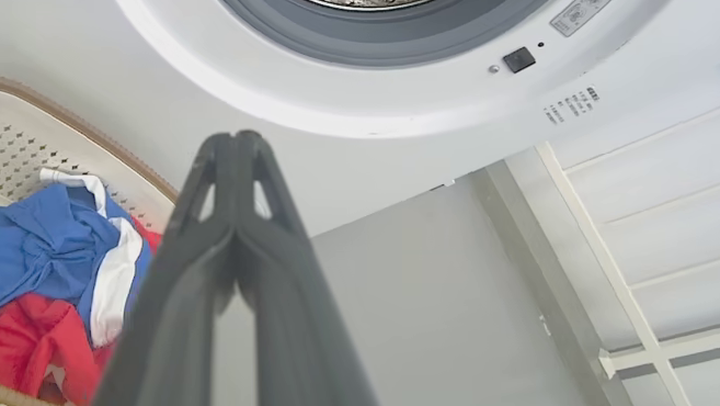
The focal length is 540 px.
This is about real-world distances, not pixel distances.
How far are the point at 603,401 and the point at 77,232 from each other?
5.966ft

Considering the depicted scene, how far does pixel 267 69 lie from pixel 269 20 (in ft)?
0.19

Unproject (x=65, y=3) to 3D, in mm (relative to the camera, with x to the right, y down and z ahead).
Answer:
(-268, -179, 435)

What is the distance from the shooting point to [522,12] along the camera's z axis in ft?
1.59

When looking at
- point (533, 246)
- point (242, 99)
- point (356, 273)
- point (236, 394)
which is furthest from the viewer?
point (533, 246)

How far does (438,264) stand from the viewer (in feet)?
4.53

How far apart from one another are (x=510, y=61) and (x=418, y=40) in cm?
9.0

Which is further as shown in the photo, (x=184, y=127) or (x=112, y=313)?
(x=184, y=127)

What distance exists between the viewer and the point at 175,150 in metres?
0.59

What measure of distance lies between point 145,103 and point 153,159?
0.09 metres

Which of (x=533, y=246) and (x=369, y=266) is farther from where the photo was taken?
(x=533, y=246)

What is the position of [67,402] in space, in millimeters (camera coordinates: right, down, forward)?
(-240, 166, 435)

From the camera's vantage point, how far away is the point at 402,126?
1.884 feet

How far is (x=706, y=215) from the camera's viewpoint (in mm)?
1865

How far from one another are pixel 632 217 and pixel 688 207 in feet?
0.53

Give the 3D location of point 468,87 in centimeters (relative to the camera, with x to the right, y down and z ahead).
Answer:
(10.5, -11.4, 54.7)

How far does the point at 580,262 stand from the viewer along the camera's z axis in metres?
2.06

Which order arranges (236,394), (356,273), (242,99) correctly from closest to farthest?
(242,99), (236,394), (356,273)

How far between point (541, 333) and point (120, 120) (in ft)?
4.89

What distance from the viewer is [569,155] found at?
1.91 metres

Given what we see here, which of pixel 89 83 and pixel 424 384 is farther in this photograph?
pixel 424 384

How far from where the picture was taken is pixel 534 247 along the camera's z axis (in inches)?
78.24

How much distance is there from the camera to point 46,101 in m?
0.45
